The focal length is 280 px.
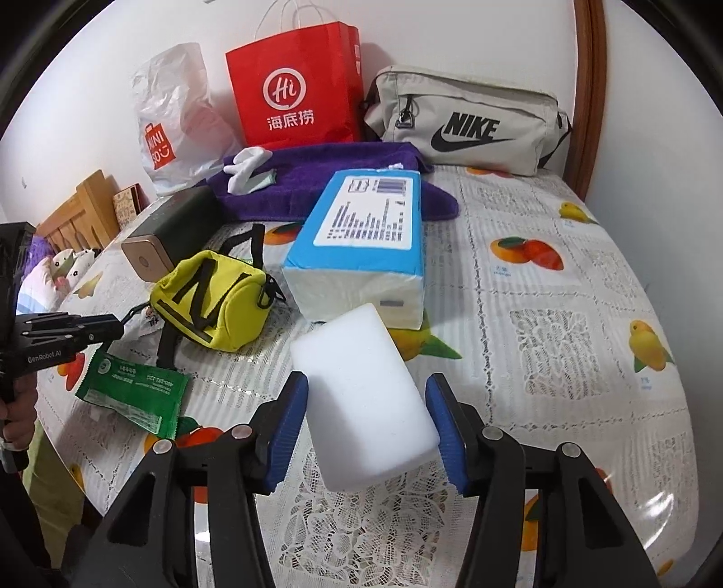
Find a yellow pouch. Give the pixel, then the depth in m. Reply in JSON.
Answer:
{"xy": [217, 303], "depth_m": 0.187}

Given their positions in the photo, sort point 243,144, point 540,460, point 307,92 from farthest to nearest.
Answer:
point 243,144
point 307,92
point 540,460

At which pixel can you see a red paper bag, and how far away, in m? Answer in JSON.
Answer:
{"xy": [296, 86], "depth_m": 0.359}

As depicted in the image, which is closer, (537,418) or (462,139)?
(537,418)

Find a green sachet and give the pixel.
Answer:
[131, 389]

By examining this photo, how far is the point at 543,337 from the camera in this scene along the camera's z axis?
179 mm

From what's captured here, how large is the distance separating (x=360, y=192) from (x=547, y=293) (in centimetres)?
18.7

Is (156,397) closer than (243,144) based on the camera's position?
Yes

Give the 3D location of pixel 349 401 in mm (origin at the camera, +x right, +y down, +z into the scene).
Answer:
(-7, 39, 111)

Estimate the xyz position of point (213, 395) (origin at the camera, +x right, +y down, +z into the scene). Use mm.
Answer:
(-109, 62, 167)

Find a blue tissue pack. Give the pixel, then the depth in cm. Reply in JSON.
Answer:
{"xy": [366, 244], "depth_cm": 17.3}

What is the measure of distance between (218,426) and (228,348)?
5.5cm

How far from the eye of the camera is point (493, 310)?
20.1 cm

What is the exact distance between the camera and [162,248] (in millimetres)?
232

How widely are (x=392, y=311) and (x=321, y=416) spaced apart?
0.303 feet

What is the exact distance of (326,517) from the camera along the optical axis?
113mm

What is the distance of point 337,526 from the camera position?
10.9 cm

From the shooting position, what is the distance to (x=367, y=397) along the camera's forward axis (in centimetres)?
11.0

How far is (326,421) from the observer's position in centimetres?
10.9

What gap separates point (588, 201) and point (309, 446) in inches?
28.08

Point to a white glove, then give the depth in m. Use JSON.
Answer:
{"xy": [246, 165], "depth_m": 0.373}

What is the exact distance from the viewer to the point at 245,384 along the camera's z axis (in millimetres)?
173

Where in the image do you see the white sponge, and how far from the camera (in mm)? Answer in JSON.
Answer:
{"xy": [366, 394], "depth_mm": 111}
